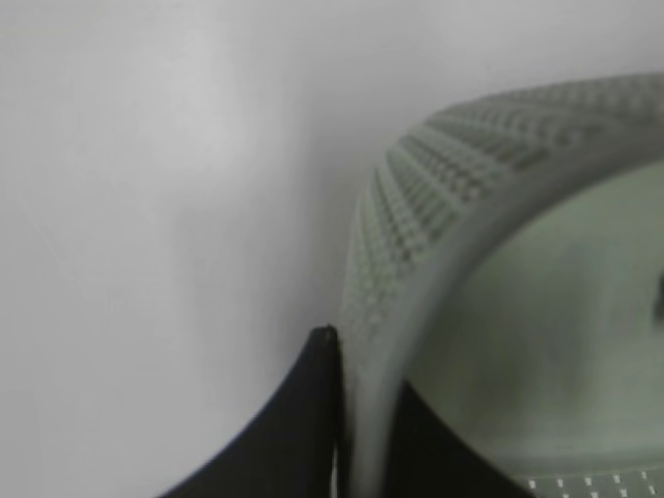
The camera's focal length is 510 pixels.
[request] 0.11 m — is the spot at <268, 476> closer than that to the camera? True or false?
[reply] True.
[request] What distance separates the spot at <382, 358> from the camera?
[reply] 0.101 m.
[request] Which of the spot at <2, 460> and the spot at <317, 115> is the camera farther from?
[reply] The spot at <2, 460>.
